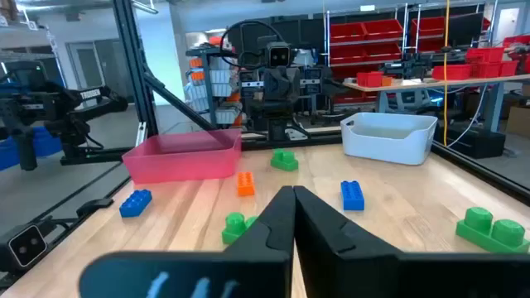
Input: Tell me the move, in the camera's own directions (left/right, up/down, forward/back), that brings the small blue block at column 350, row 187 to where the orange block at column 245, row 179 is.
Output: 18.6 centimetres to the left; 0.7 centimetres up; 6.9 centimetres forward.
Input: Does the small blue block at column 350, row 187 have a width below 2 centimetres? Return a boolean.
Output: False
